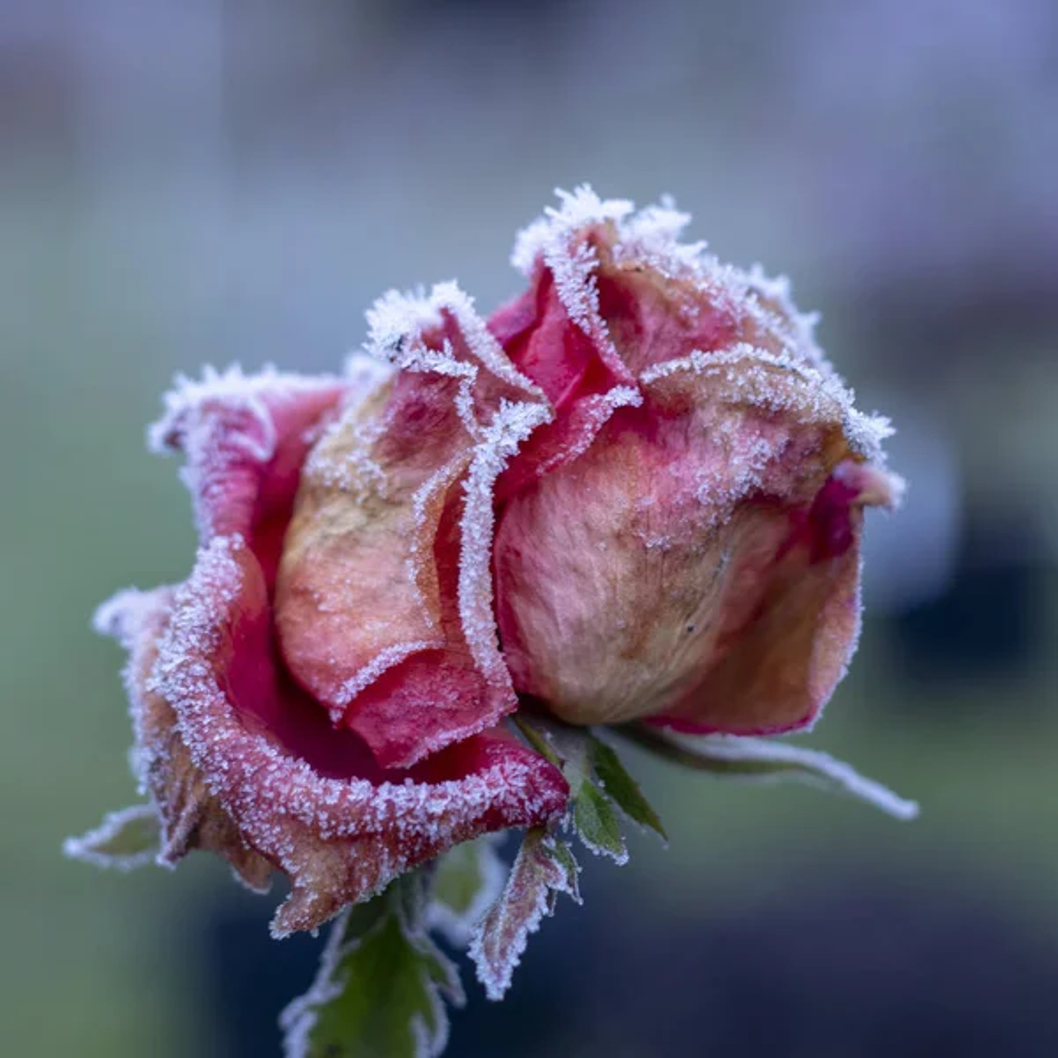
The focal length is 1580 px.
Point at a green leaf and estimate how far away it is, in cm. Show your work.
Position in the image: (767, 766)
Opposite edges: (619, 730), (916, 804)
Size in pixels = √((916 - 619)² + (804 - 730)²) = 306 px
Physical size ≈ 2.3 cm
Distance = focal length · physical size / size in pixels = 1580 · 2.3 / 306 = 11.9 cm
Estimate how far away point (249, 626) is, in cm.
10.2
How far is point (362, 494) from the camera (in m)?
0.102
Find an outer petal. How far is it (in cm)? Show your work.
Position in the image: (408, 538)
Opposite edges: (379, 760), (447, 284)
Size in pixels = √((447 - 379)² + (760 - 284)²) = 481 px
Physical size ≈ 3.0 cm
Distance = focal length · physical size / size in pixels = 1580 · 3.0 / 481 = 9.9 cm
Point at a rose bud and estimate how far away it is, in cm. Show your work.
Position in the image: (496, 558)
Opposite edges: (143, 769), (820, 360)
Size in pixels = √((820 - 143)² + (769 - 360)²) = 791 px
Physical size ≈ 4.9 cm
Distance = focal length · physical size / size in pixels = 1580 · 4.9 / 791 = 9.8 cm
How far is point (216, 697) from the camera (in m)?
0.096
